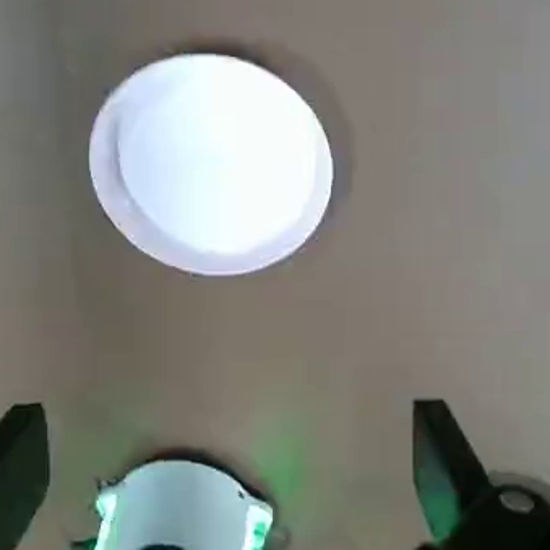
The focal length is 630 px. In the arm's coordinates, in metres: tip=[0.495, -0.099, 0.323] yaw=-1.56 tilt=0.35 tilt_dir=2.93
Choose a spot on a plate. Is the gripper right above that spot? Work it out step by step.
Plate: at (211, 164)
Where the gripper would land: (295, 59)
Gap right in the image ~ -0.064 m
Gap up in the image ~ -0.083 m
Image right, in the arm's axes = (cos(yaw), sin(yaw)) = (cos(-1.56), sin(-1.56)) = (0.011, -1.000)
Image up, in the arm's axes = (-sin(yaw), cos(yaw)) = (1.000, 0.011)
Move = gap right * image right + gap up * image up = -0.064 * (0.011, -1.000) + (-0.083) * (1.000, 0.011) = (-0.084, 0.063) m
Goal = tip + move = (0.495, -0.099) + (-0.084, 0.063) = (0.411, -0.036) m
Distance to move = sqrt((-0.084)**2 + 0.063**2) = 0.105 m
Lined up (within 0.02 m)? 0.105 >= 0.02, so no
